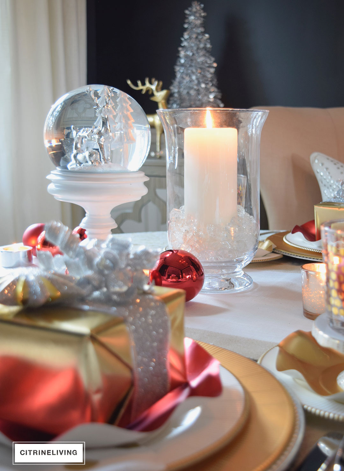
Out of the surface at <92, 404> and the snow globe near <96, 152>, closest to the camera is the surface at <92, 404>.
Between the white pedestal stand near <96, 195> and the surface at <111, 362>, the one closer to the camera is the surface at <111, 362>.
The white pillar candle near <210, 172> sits 102.4 centimeters from the camera.
